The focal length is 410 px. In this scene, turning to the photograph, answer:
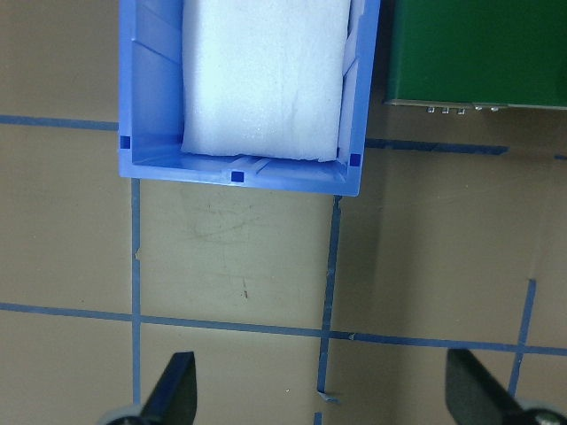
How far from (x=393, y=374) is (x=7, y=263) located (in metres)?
0.507

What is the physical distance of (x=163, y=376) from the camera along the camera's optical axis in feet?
0.416

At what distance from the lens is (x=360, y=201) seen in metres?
0.479

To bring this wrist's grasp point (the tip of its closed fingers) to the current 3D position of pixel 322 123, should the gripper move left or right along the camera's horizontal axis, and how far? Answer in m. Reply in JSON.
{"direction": "right", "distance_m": 0.025}

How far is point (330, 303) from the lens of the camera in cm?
50.5

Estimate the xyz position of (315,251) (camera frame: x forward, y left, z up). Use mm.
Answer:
(493, -36, -45)

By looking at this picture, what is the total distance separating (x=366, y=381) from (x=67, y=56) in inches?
20.76

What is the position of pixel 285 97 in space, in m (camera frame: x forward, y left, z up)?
(0.427, 0.000, 0.121)

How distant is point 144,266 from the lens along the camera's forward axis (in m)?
0.508

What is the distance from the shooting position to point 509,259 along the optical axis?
0.484 m

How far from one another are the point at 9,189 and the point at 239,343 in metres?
0.339

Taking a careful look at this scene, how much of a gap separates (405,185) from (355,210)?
6.3 cm

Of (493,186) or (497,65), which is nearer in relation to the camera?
(497,65)

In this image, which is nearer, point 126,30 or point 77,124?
point 126,30

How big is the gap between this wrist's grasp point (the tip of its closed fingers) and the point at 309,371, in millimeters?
392

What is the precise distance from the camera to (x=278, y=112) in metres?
0.430

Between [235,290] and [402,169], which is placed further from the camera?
[235,290]

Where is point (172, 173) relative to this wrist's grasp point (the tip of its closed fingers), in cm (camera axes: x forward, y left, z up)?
(17.9, 10.6, 9.1)

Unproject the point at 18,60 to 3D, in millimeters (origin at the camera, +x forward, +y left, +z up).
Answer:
(466, 305, 175)

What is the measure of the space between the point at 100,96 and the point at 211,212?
182 mm

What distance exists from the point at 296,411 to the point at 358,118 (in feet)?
1.306

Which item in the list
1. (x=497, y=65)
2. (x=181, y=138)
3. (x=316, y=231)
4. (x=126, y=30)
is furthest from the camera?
(x=316, y=231)

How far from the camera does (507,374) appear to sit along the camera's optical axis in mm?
513

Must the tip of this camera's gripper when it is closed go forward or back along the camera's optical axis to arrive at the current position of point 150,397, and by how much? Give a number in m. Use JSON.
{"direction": "back", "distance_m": 0.045}

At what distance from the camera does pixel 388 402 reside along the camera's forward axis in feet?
1.732

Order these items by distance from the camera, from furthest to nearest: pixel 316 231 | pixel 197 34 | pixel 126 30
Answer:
pixel 316 231, pixel 197 34, pixel 126 30

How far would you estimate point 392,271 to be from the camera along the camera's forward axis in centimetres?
49.4
